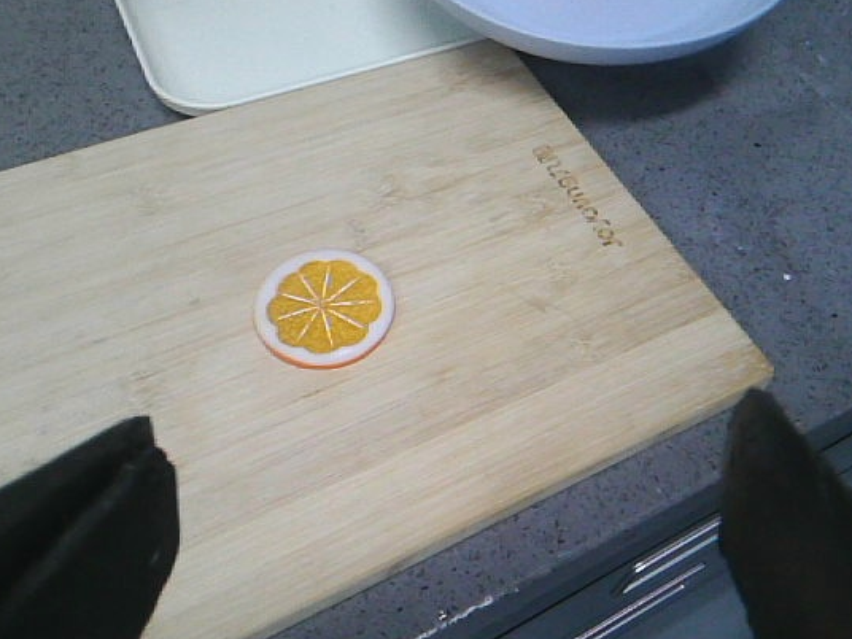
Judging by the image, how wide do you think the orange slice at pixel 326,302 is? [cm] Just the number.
5.6

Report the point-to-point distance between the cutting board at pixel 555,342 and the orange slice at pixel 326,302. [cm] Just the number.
9.7

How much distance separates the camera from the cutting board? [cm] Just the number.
32.5

